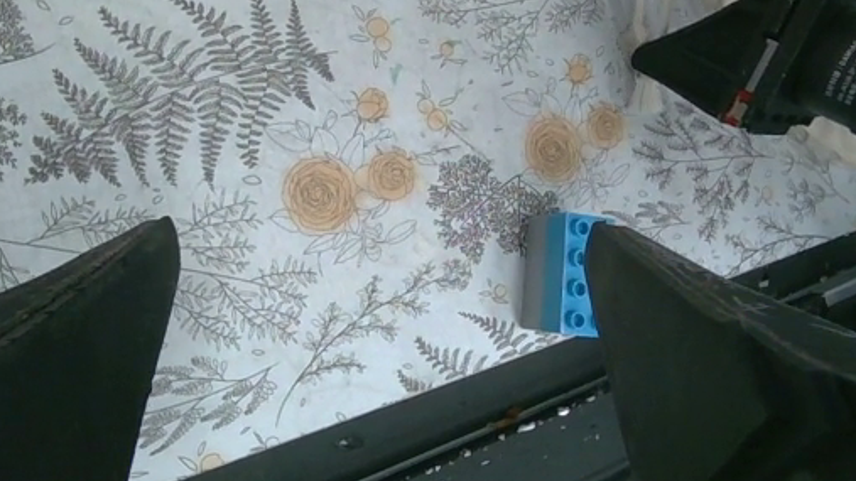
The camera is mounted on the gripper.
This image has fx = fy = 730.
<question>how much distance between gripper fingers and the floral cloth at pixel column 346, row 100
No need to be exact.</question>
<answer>Distance is 25 centimeters.</answer>
